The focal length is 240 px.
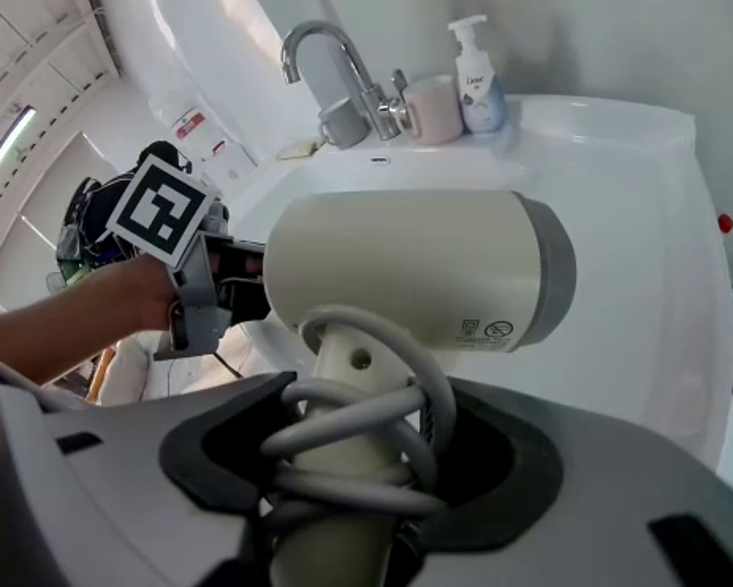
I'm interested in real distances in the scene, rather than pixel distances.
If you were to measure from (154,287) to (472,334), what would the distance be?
226mm

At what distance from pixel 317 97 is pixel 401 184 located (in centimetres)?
38.2

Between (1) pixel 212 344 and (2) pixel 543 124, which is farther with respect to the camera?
(2) pixel 543 124

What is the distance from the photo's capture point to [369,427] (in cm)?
6.7

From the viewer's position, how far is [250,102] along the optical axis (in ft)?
2.325

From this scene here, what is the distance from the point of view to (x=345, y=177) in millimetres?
539

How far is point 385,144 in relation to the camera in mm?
415

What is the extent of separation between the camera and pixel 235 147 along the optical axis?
119.1 cm

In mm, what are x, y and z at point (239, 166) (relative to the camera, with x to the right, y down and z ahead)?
(-794, -776, 1253)

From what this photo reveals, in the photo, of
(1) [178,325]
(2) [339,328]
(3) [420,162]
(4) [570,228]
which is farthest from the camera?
(3) [420,162]

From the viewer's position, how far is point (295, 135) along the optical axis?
72.4 cm

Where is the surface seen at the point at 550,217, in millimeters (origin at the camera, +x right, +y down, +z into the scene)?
(79, -30, 85)

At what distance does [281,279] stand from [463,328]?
0.075 meters

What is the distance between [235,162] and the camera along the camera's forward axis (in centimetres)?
122.8

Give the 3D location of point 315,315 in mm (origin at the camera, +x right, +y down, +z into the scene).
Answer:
(-18, 8, 85)

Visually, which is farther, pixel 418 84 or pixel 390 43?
pixel 390 43

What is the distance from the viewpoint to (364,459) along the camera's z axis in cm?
7.0

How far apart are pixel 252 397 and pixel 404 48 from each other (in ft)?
2.209

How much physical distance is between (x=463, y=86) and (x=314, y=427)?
0.407 m

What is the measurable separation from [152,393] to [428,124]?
8.751 ft

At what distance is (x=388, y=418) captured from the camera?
6.8cm

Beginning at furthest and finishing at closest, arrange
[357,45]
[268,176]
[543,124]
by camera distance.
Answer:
[268,176]
[357,45]
[543,124]

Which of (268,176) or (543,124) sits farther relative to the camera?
(268,176)
